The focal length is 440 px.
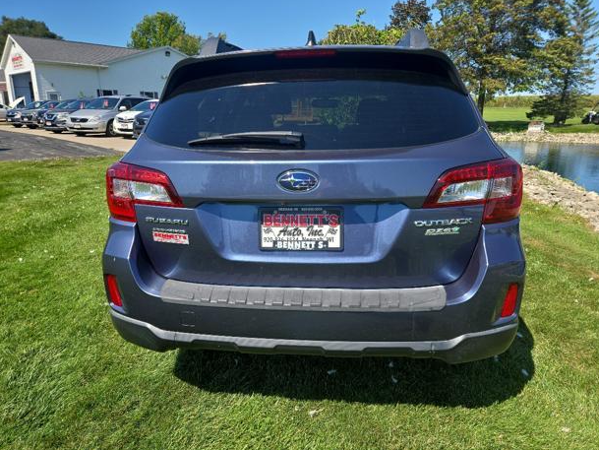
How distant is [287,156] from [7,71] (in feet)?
160

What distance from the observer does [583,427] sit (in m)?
2.33

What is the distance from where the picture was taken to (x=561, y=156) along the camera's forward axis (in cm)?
2386

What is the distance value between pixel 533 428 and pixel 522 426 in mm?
53

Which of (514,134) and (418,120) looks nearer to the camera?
(418,120)

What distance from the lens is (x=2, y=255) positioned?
4.70 m

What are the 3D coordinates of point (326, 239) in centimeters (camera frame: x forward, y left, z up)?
(197, -12, -7)

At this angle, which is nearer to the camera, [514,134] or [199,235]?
[199,235]

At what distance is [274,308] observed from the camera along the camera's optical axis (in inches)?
78.5

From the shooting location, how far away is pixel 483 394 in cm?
258

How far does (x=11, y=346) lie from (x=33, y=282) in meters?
1.19

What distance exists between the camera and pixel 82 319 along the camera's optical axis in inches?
132

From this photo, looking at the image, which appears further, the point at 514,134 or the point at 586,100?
the point at 586,100

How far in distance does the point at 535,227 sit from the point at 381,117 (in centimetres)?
577

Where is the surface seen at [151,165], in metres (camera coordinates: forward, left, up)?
(2.08, 0.71, 0.28)

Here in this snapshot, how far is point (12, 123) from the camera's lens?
30201mm

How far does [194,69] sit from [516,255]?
6.14 ft

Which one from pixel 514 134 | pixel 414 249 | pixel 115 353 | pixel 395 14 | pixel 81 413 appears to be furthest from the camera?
pixel 395 14

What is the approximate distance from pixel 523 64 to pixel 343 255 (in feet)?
139

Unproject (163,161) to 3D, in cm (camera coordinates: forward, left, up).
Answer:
(206, 64, 30)

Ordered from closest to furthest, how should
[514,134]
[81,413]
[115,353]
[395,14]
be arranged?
[81,413]
[115,353]
[514,134]
[395,14]

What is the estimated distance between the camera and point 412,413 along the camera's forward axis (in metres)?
2.41

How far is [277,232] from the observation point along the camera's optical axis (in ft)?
6.54
